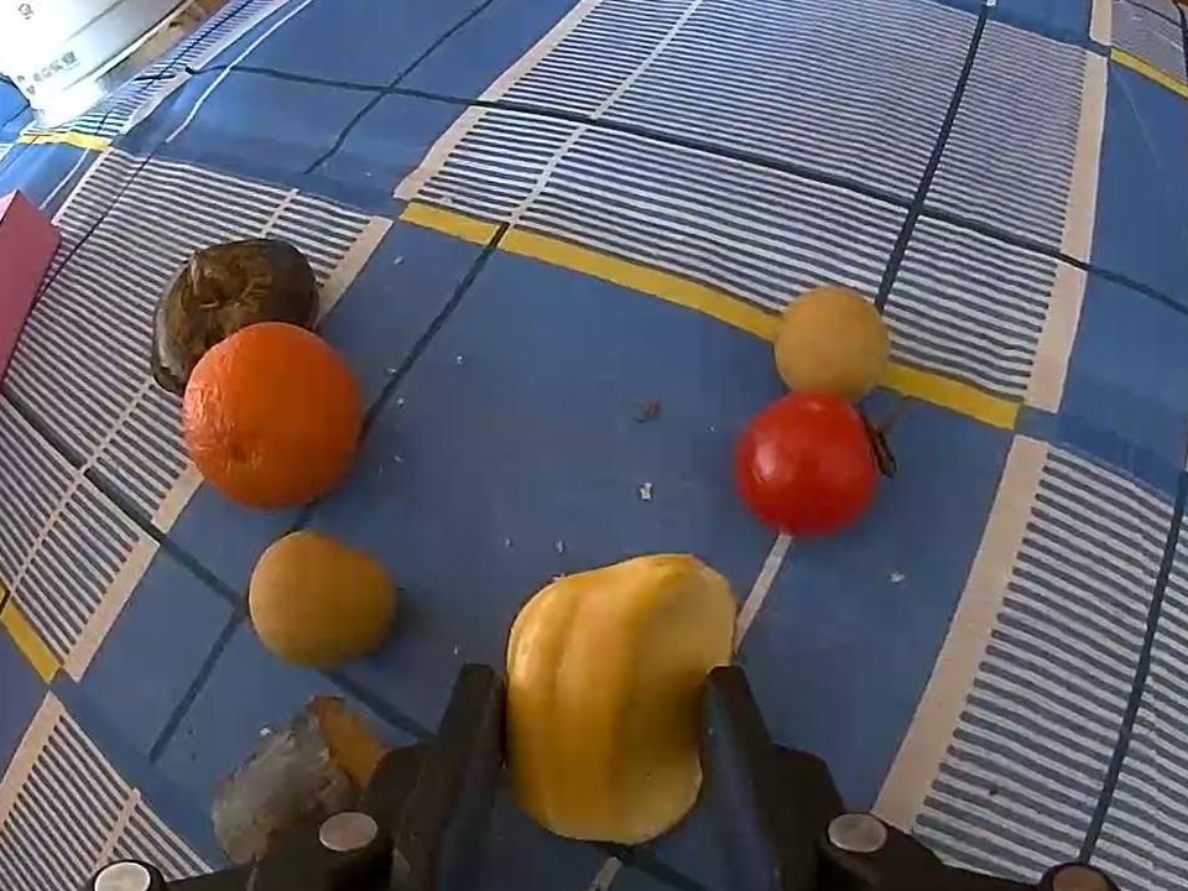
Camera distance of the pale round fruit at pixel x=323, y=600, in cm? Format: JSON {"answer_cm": 13}
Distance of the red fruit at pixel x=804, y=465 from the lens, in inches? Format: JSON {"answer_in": 5}
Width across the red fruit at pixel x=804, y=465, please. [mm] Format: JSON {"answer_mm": 25}
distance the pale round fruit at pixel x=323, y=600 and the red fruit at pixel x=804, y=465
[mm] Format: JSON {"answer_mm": 89}
